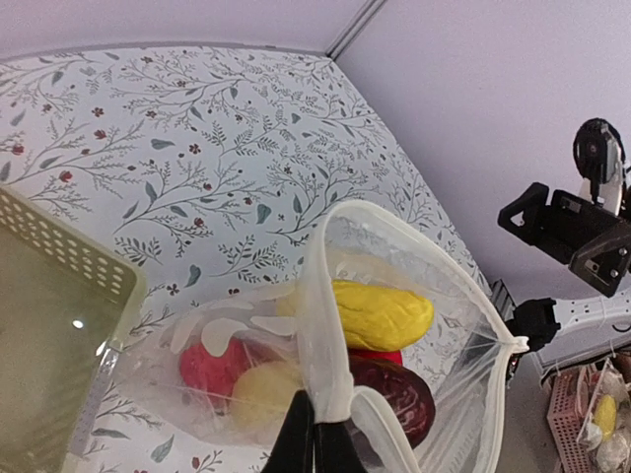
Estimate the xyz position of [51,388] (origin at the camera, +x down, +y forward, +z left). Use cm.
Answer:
(13.3, 20.4, 22.1)

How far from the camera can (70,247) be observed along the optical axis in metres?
0.222

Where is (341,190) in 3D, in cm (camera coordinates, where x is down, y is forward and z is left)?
(-6.7, 54.2, -4.8)

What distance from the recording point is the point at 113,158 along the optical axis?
0.341m

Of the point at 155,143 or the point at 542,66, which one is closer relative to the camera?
the point at 155,143

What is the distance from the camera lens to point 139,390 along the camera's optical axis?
0.252 meters

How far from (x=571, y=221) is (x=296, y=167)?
1.252ft

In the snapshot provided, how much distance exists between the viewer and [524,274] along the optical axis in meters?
0.681

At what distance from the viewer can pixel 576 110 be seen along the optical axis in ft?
1.658

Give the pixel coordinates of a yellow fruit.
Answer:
(380,313)

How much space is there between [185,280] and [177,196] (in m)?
0.103

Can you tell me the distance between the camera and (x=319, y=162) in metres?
0.546

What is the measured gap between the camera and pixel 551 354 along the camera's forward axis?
679 millimetres

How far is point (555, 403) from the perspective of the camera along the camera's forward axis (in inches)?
24.08

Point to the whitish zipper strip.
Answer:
[317, 296]

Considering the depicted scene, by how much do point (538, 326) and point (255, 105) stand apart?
609mm

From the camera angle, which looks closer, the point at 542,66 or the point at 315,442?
the point at 315,442

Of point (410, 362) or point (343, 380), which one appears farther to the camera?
point (410, 362)

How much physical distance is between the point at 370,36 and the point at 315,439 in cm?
89.6
